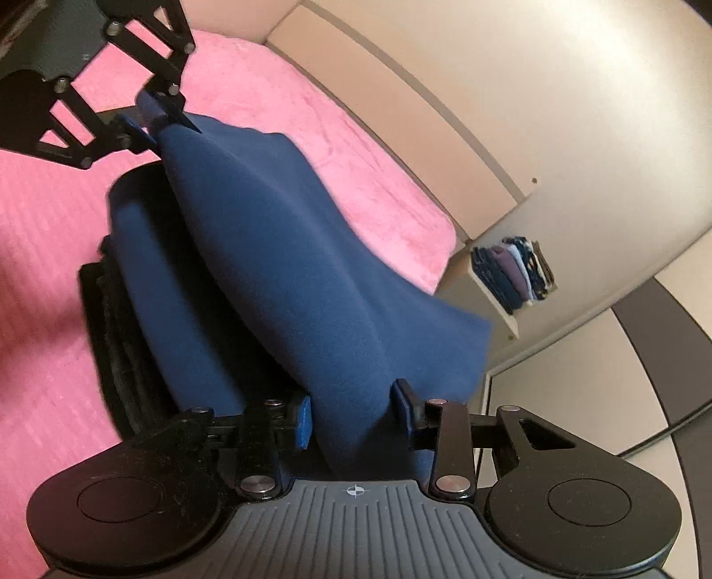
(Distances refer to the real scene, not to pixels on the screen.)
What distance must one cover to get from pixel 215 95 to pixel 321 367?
921mm

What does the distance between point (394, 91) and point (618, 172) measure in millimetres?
1126

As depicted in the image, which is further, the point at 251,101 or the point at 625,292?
the point at 625,292

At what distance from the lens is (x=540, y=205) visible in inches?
52.45

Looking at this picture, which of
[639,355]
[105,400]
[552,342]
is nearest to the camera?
[105,400]

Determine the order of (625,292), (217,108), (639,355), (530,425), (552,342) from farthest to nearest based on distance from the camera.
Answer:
(552,342) → (625,292) → (639,355) → (217,108) → (530,425)

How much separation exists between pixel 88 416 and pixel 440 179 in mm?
1515

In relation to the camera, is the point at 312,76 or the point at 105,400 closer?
the point at 105,400

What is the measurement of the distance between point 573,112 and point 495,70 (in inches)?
15.88

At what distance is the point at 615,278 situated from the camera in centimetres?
132.2

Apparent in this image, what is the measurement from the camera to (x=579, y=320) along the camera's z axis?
149.7 cm

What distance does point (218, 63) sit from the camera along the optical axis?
844 millimetres

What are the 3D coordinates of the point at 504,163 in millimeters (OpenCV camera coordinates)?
(677, -642, 1307)

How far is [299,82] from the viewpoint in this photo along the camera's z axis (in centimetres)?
122.4

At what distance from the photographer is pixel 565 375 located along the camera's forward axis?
4.440 feet

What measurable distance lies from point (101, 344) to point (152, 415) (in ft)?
0.341

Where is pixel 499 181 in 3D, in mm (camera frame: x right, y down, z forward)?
(656, -562, 1347)

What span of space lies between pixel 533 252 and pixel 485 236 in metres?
0.259

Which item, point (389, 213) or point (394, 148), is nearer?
point (389, 213)

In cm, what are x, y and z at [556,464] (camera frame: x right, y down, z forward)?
(4.3, 3.4, 5.5)

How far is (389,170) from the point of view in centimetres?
126.4

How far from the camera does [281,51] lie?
135.8 cm

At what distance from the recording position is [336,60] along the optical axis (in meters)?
1.319
